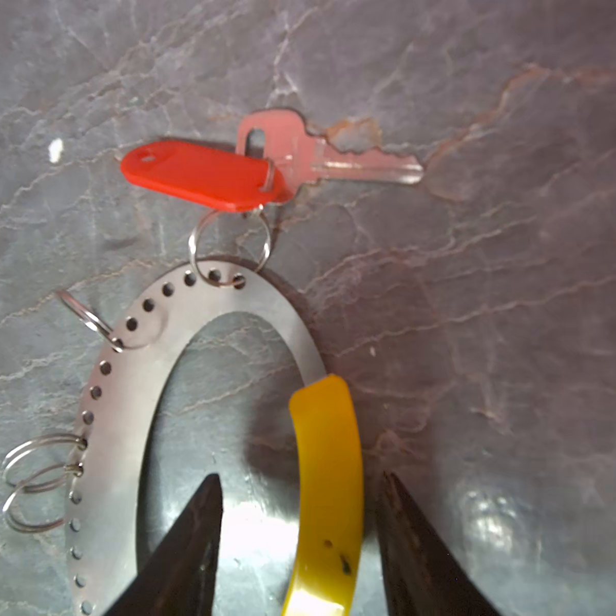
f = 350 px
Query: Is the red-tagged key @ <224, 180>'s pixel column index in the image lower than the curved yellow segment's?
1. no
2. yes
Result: 2
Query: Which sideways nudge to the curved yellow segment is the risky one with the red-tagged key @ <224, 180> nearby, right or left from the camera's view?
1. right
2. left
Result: 2
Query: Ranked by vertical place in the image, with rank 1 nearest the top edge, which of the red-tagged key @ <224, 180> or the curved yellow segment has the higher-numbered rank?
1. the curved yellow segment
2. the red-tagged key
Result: 1
